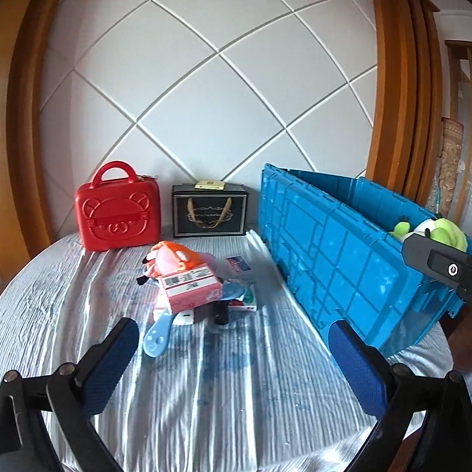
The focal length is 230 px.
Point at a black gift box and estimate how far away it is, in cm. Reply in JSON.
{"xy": [210, 212], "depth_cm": 83.4}
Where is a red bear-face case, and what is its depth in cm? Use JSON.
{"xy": [116, 210], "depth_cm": 67.2}
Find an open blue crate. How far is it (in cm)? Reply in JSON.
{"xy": [337, 255], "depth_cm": 34.8}
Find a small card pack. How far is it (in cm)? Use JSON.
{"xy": [237, 264], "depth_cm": 67.9}
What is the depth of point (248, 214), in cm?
100.9
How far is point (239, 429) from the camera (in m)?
0.30
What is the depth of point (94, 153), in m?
0.74
